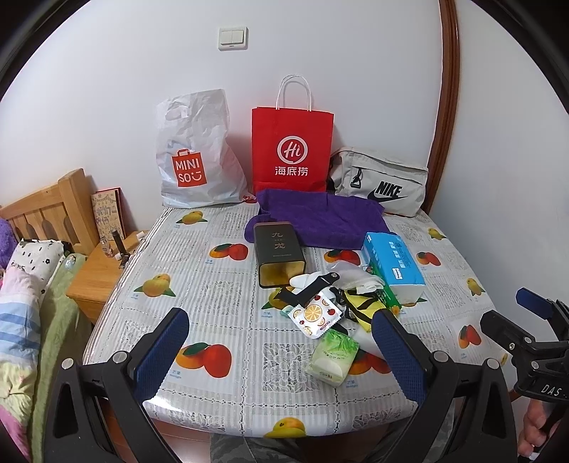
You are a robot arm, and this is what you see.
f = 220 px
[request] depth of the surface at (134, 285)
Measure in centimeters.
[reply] 36.1 cm.
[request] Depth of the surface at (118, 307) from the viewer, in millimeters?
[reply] That's 314 mm.
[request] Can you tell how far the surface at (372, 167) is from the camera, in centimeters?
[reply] I'd say 59.7 cm.
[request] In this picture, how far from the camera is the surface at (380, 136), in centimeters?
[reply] Close to 66.6 cm.
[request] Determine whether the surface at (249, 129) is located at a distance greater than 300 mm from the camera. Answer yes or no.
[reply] yes
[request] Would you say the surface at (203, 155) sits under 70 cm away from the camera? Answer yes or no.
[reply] yes
